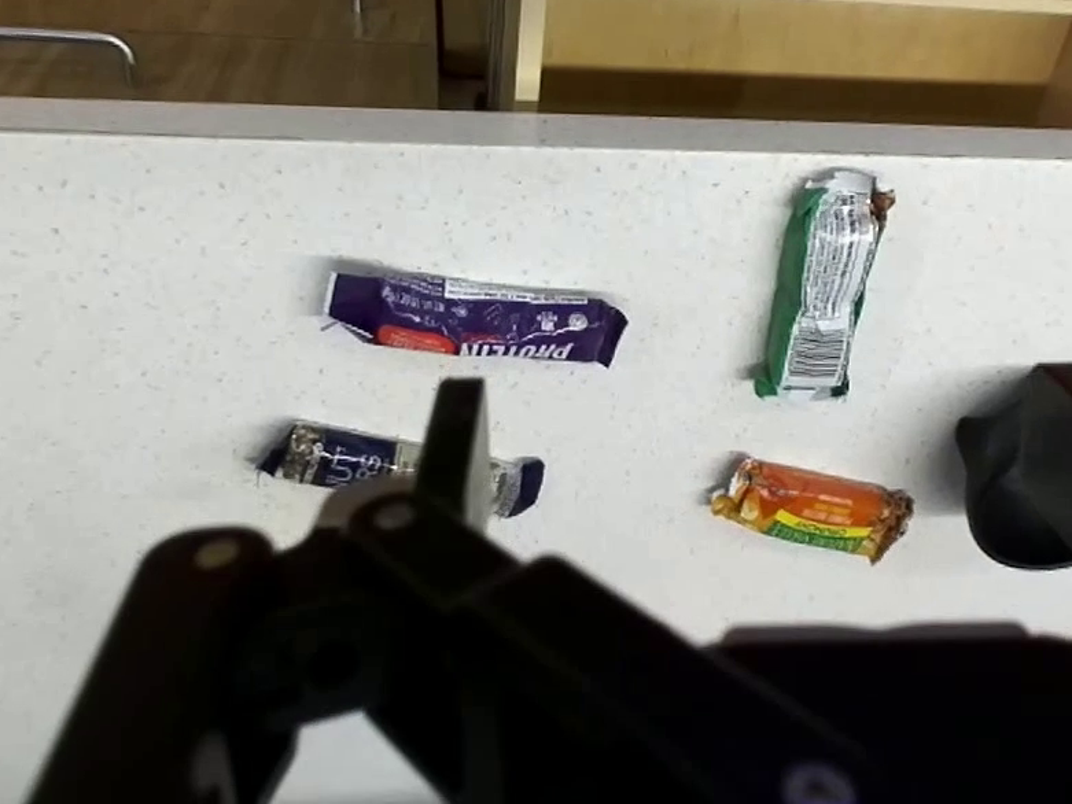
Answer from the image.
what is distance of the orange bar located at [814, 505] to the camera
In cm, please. I'd say 59.7 cm.
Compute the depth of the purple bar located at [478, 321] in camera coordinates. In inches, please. 19.1 in from the camera.
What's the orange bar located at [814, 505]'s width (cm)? Approximately 4.4 cm.
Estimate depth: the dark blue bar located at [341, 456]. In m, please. Around 0.536 m.
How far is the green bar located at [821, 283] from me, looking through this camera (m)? Maybe 0.494 m.
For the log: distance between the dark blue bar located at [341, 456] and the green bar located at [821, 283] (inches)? Around 10.5 in.
